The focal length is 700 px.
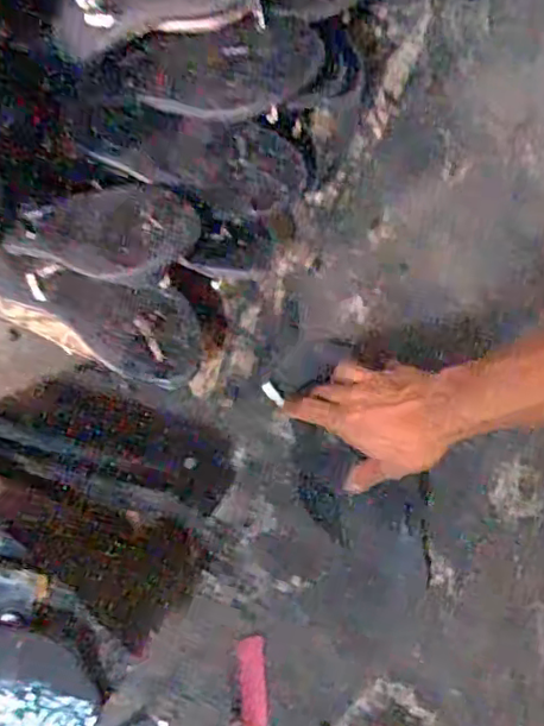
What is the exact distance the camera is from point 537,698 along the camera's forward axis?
2.081 ft

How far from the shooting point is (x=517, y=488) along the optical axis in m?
0.674

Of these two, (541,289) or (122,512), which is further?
(541,289)

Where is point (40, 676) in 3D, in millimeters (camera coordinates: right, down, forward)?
(-168, 229, 510)

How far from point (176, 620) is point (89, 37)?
20.88 inches

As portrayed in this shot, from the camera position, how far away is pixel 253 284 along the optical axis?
0.718 meters

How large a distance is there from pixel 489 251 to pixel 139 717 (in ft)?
1.924

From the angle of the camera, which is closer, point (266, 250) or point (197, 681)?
point (197, 681)

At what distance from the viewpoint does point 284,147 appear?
0.699 m

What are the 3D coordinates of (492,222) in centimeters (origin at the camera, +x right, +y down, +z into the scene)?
(23.9, -15.2, 76.1)

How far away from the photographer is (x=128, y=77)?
0.646 metres

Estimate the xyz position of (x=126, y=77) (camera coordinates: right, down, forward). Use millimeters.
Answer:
(-130, -255, 646)

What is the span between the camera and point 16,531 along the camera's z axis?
614mm

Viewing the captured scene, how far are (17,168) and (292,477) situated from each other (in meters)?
0.394

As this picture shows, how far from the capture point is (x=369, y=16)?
0.762 meters

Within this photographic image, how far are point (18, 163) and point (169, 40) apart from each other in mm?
181

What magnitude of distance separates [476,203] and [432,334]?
0.155m

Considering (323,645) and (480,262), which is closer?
(323,645)

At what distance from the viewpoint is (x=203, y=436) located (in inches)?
27.35

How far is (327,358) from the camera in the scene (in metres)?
0.729

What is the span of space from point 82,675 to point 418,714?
1.020 feet
